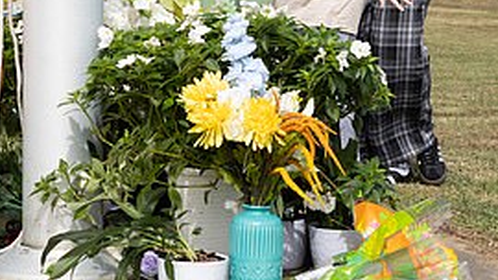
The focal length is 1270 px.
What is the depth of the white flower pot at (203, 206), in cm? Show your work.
Endpoints: (208, 170), (209, 252)
Real span ≈ 26.7 cm
Span in pixels = sqrt((209 - 208)^2 + (252 - 170)^2) = 82 px
Depth = focal length * real span / span in pixels = 1270 * 26.7 / 82 = 413.5 cm
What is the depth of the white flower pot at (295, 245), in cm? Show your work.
Endpoints: (294, 220), (296, 270)
Real span ≈ 17.3 cm
Span in pixels = sqrt((296 - 294)^2 + (270 - 220)^2) = 50 px
Depth = focal length * real span / span in pixels = 1270 * 17.3 / 50 = 439.4 cm
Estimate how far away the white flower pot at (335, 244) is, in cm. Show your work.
Endpoints: (308, 239), (362, 239)
Real span ≈ 17.8 cm
Span in pixels = 362 - 308 = 54 px
Depth = focal length * real span / span in pixels = 1270 * 17.8 / 54 = 418.6 cm
